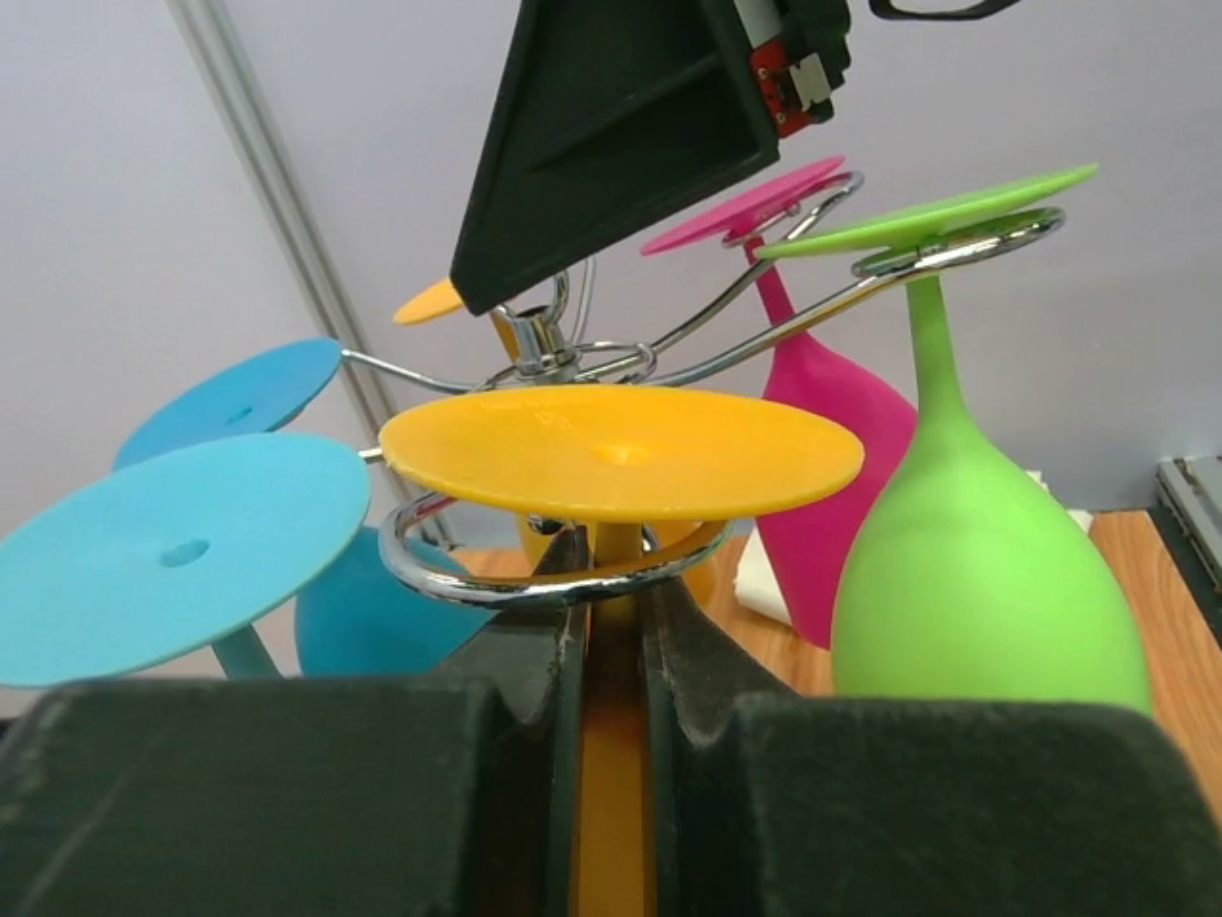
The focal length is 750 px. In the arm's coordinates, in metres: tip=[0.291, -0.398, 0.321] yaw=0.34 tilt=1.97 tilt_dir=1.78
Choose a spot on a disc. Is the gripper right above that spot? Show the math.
Disc: pixel (592, 453)
Going straight down, the gripper lands at: (619, 558)
Error right in the image ~ 0.006 m, ignoring height (the point only appears left of the landing spot because of the viewpoint)
Error up in the image ~ -0.017 m, ignoring height (the point only appears above the landing spot because of the viewpoint)
Image right, in the arm's axes = (cos(yaw), sin(yaw)) = (cos(0.34), sin(0.34)) = (0.943, 0.333)
Image up, in the arm's axes = (-sin(yaw), cos(yaw)) = (-0.333, 0.943)
Move = error right * image right + error up * image up = 0.006 * (0.943, 0.333) + (-0.017) * (-0.333, 0.943) = (0.011, -0.014) m
Goal = tip + move = (0.291, -0.398) + (0.011, -0.014) = (0.302, -0.412) m
Distance to move = sqrt(0.011**2 + (-0.014)**2) = 0.018 m
Lined up (within 0.02 m)? 0.018 < 0.02, so yes
